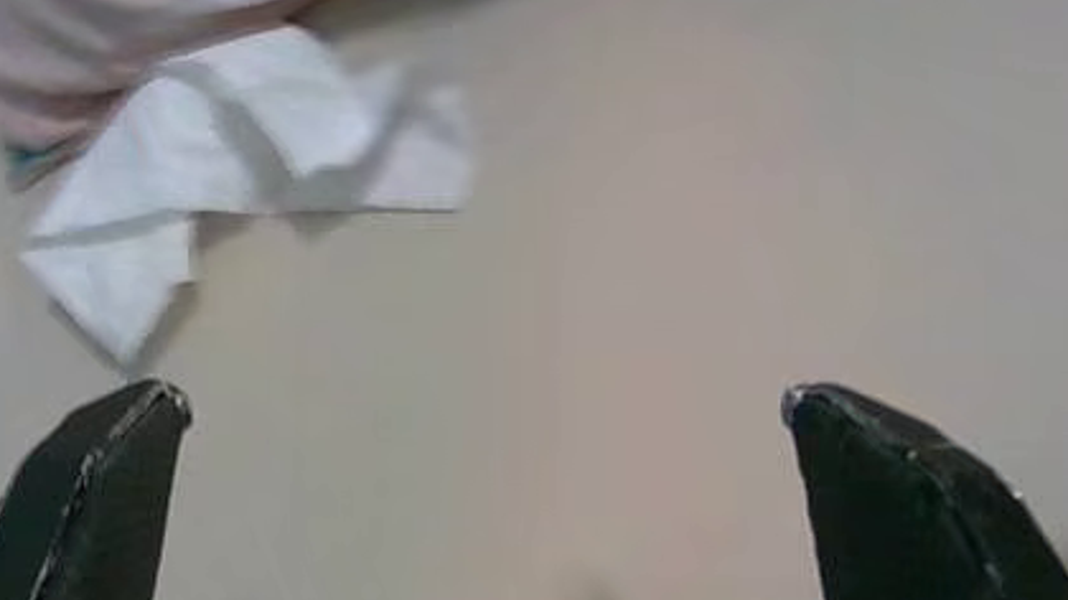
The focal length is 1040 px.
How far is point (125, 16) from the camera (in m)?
0.309
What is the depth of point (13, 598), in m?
0.072
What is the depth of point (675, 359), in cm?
22.9
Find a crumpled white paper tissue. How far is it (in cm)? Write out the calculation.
Pixel: (247, 161)
Edge pixels: (34, 271), (414, 86)
Size in pixels = sqrt((414 - 34)**2 + (271 - 86)**2) = 423 px
True size ~ 12.6 cm
Depth = focal length * true size / size in pixels = 1040 * 12.6 / 423 = 31.0 cm
